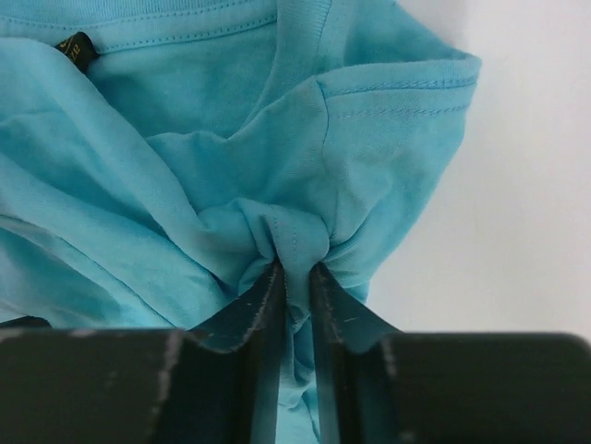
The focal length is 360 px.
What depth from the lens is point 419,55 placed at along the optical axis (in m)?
0.12

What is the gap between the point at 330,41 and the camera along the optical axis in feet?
0.40

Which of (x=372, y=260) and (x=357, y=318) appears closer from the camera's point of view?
(x=357, y=318)

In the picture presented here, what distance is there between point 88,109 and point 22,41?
3.2 cm

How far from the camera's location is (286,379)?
0.15m

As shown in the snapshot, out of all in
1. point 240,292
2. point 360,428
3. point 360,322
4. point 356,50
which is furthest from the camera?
point 240,292

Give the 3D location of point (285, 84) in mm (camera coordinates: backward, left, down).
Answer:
(-130, 3, -50)

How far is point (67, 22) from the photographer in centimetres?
13.5

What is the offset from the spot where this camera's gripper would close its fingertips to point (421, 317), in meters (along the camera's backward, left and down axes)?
(-0.021, -0.063, 0.030)

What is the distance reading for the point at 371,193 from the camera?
12.7 centimetres

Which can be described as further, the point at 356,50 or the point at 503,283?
the point at 503,283

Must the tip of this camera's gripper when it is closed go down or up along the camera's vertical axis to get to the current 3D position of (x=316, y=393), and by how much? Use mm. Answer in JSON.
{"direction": "down", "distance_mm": 65}

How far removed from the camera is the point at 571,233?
15.4 centimetres

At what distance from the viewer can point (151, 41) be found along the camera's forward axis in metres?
0.13

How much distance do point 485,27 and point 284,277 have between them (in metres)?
0.12

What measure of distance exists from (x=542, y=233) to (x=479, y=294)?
38mm

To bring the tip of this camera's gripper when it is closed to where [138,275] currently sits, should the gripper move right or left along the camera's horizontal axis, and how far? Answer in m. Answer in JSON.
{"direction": "left", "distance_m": 0.062}

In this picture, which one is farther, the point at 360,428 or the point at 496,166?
the point at 496,166

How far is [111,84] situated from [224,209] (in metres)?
0.07

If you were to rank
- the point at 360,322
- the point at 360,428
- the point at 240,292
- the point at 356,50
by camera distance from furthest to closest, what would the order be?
the point at 240,292
the point at 356,50
the point at 360,322
the point at 360,428

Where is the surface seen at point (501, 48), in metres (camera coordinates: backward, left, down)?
(-0.131, -0.078, -0.065)

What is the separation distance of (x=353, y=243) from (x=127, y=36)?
0.12 metres

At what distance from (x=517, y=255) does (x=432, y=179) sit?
65mm

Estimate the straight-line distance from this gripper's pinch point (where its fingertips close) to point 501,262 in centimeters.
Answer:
9.7

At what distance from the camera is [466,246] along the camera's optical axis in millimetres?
157

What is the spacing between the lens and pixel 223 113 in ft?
0.46

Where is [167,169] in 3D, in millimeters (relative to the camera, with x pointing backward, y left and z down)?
(-134, 48, -19)
